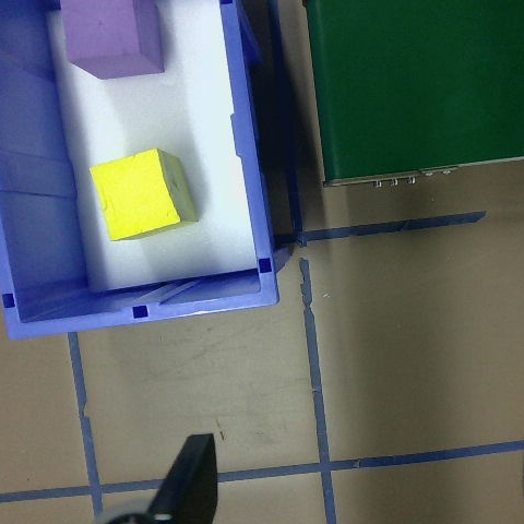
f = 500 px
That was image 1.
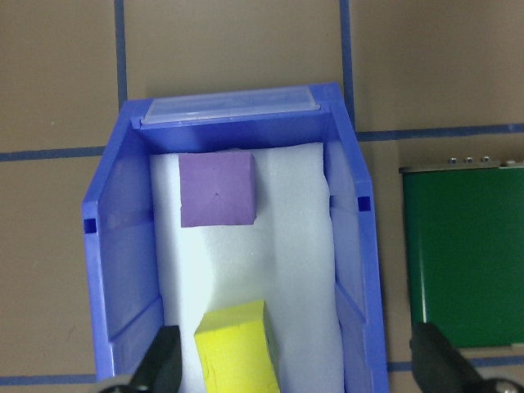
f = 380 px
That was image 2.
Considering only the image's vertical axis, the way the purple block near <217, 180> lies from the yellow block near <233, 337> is up.
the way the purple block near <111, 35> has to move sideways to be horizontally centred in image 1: right.
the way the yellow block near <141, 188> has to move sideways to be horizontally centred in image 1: right.
